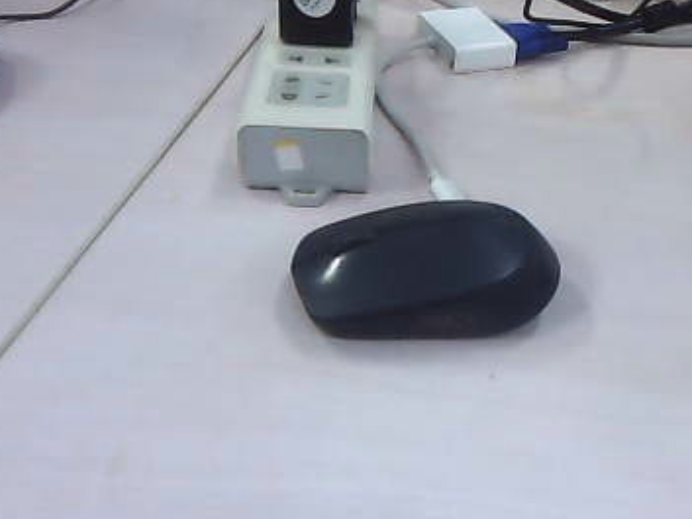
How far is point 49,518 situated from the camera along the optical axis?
0.262m

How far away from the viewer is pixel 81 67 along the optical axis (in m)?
0.500

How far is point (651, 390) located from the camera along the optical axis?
0.297 m

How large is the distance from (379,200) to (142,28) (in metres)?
0.227

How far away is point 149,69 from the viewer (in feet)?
1.640

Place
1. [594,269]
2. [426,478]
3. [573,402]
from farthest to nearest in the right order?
1. [594,269]
2. [573,402]
3. [426,478]

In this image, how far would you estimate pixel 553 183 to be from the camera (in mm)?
408

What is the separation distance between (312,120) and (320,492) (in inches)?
6.84

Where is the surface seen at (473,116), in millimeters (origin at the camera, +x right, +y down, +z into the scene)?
(66, -75, 461)

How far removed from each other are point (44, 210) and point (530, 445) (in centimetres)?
22.8

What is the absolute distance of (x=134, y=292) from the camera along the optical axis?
0.344 metres

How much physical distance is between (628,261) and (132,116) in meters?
0.252

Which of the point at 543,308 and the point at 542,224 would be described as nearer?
the point at 543,308

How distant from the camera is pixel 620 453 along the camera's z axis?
274mm

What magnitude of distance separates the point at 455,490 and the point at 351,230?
10.5 cm

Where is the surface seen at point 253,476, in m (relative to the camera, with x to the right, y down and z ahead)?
(-0.027, 0.065, 0.271)

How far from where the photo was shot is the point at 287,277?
0.351m

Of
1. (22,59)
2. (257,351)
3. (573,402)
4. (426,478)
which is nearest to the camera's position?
(426,478)

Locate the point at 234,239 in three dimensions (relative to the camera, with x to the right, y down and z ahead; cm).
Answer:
(-4.5, -0.8, 37.1)

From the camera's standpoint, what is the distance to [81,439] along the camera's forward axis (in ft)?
0.936

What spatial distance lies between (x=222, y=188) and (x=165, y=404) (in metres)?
0.131

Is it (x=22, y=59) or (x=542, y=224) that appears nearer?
(x=542, y=224)
